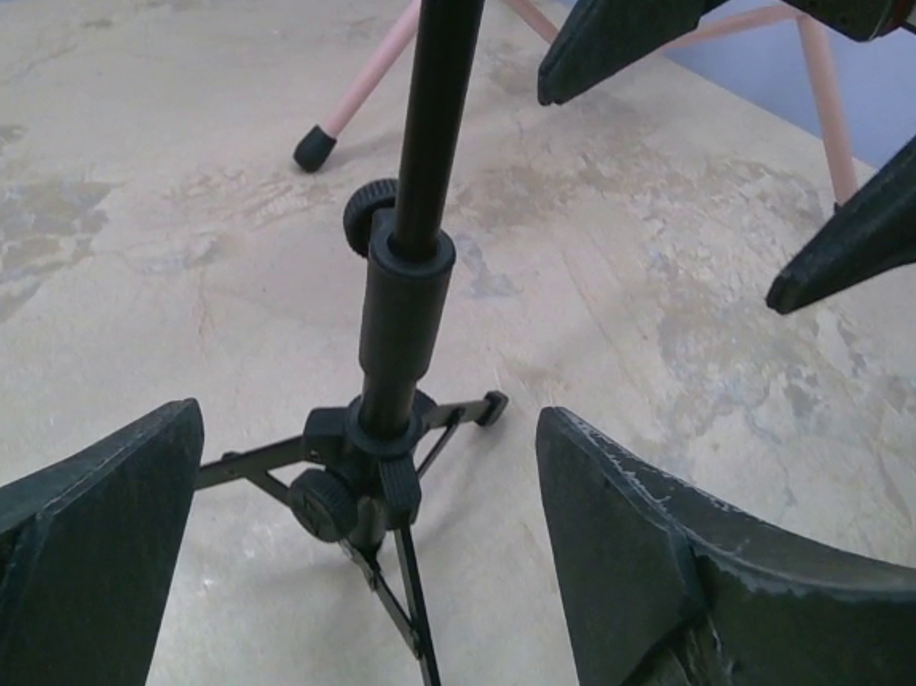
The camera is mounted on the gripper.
Estimate how far from the lens the black mic tripod at (351, 498) is. Report lengths in centimetres.
Approx. 19.1 cm
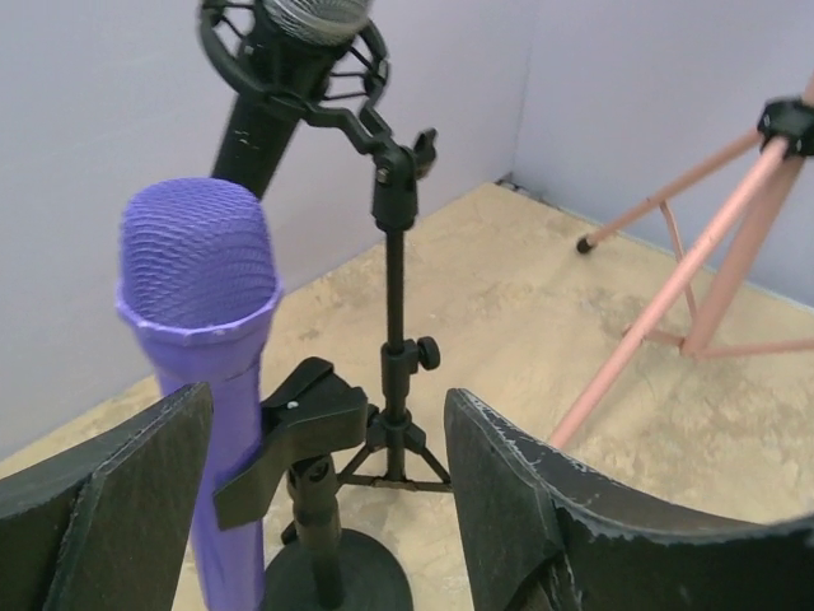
Estimate how far from the lens the purple microphone at (199, 295) is. Report lengths in centimetres.
Approx. 15.3 cm
